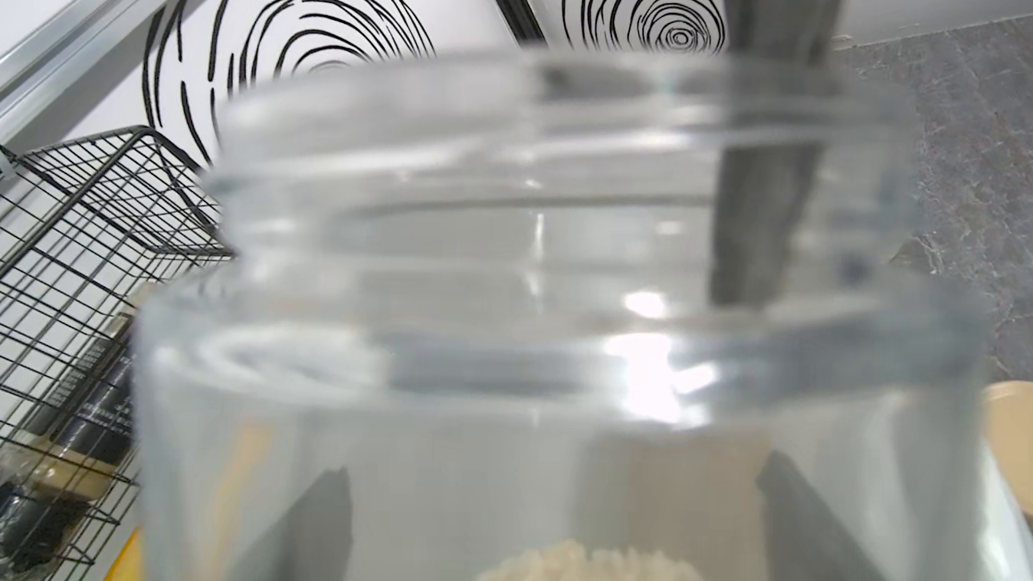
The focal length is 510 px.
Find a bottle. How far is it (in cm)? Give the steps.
Location: (2, 534)
Edges: (30, 412), (113, 479)
Span in the image = sqrt((113 - 30)**2 + (479 - 412)**2) = 107 px
Real span ~ 4.0 cm
Distance from the camera = focal length * real span / span in the image = 510 * 4.0 / 107 = 19.1 cm
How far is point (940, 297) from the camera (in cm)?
40.6
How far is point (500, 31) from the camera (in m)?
0.740
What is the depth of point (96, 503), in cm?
20.7
